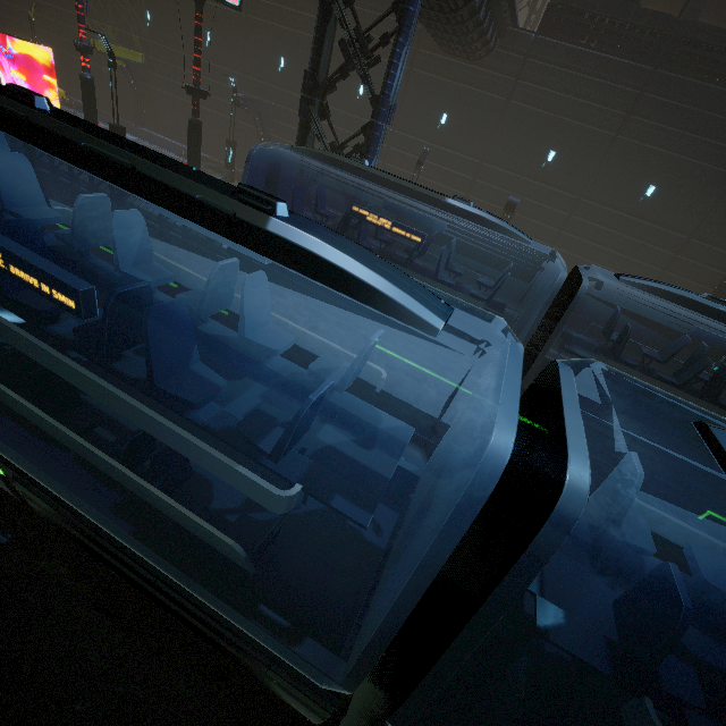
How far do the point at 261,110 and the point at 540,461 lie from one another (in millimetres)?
29199

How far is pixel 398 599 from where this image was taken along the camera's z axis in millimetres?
2516

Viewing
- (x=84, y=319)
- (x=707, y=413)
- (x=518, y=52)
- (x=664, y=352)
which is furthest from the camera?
(x=518, y=52)

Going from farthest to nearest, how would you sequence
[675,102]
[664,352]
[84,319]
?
[675,102] > [664,352] > [84,319]

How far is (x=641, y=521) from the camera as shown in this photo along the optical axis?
12.0ft

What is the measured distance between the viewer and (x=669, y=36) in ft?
56.3

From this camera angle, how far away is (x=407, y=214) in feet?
33.0

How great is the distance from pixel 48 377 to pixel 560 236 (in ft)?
81.1

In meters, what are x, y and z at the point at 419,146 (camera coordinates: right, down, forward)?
(3.53, -13.59, 22.83)

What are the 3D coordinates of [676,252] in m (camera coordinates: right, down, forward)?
(17.58, -6.20, 20.34)

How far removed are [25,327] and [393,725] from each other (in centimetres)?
786

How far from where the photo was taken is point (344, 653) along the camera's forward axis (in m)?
4.77

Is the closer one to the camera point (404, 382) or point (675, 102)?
point (404, 382)

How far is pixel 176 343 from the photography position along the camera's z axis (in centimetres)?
331

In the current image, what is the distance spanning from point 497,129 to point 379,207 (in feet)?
27.6

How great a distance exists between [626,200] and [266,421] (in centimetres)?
2477

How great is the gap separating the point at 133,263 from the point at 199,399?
2.67 metres

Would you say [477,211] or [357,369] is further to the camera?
[477,211]

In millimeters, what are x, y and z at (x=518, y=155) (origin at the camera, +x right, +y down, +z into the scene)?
(9097, -12075, 21172)

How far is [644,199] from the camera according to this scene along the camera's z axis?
1977cm

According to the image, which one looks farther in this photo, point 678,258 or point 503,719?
point 678,258

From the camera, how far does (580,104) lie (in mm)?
19062

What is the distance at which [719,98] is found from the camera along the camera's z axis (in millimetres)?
17047
